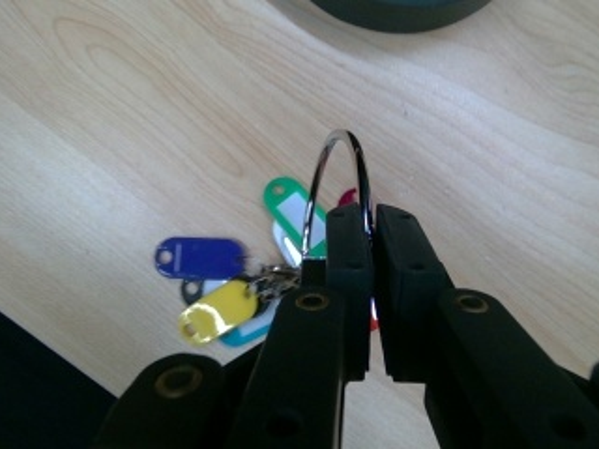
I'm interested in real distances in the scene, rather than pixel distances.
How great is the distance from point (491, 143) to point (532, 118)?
0.03 metres

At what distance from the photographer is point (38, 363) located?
0.747ft

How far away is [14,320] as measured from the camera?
0.743 feet

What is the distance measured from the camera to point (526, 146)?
210 mm

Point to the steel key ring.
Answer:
[336,176]

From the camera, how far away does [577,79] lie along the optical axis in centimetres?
20.8

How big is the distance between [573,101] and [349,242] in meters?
0.20

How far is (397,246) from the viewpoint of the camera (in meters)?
0.09

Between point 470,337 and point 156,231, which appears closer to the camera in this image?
point 470,337

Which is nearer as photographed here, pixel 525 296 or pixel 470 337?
pixel 470 337

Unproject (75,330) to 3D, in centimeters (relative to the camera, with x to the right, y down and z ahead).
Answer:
(-11.7, 5.6, 22.5)

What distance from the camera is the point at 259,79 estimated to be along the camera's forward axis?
0.22m

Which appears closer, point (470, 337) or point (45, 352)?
point (470, 337)

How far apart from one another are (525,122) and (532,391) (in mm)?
200

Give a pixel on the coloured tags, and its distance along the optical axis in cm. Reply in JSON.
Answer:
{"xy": [219, 289], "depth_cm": 20.6}

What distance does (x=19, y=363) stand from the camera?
0.23 m

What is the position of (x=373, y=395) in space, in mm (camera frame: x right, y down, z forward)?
(40, 93, 217)

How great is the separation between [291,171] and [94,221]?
107 millimetres

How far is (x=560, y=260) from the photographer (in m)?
0.21
